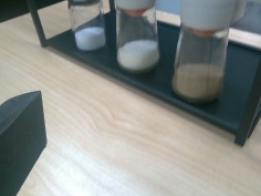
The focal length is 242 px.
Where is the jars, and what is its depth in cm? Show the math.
Location: (136, 23)
Edge pixels: (116, 22), (156, 20)
Size in pixels = sqrt((156 - 116)^2 + (22 - 20)^2) = 40 px
Physical size: about 5.5 cm
Depth = focal length * physical size / size in pixels = 242 * 5.5 / 40 = 33.3 cm
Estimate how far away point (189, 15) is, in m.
0.24
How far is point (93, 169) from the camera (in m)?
0.24
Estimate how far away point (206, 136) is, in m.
0.27
